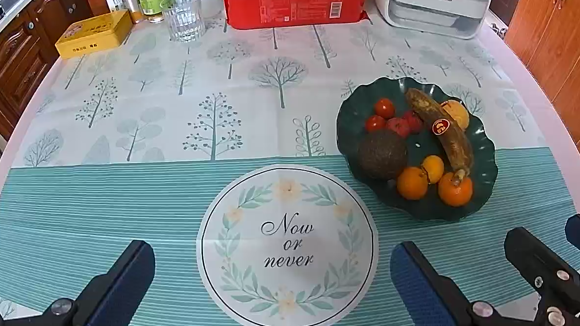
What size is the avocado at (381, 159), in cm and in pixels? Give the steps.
True size: about 5.8 cm
Edges: (381, 128), (381, 179)
Size in pixels = 179 - 128 = 51 px
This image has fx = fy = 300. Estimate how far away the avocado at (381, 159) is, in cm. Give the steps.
Depth = focal length * true size / size in pixels = 300 * 5.8 / 51 = 34.1 cm
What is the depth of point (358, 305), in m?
0.28
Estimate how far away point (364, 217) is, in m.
0.34
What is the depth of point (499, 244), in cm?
29.7
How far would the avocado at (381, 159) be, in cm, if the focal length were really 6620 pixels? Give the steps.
Depth = focal length * true size / size in pixels = 6620 * 5.8 / 51 = 752.9 cm
